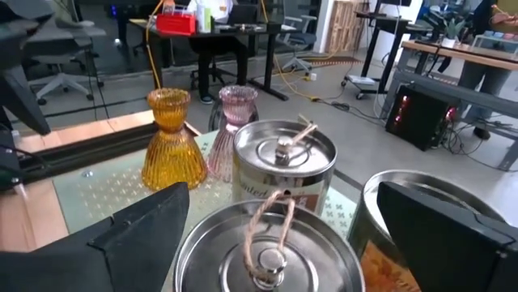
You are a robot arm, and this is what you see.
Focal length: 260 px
### The orange-red label @ x=389, y=278 sideways from the fingers: how far? A rough figure will do.
53 mm right.

### is the metal tin @ x=299, y=173 on the gripper's right side
Return a boolean.
True

### camera to the orange-red label @ x=389, y=278 distance pls
A rough figure will do.
131 mm from the camera.

### remaining gripper advance to the metal tin @ x=299, y=173? A rough figure will do.
51 mm ahead.

### Find how much the orange-red label @ x=389, y=278 is above or below the end effector axis, per the wrist camera. A rough figure will do.
Estimate: 52 mm down.

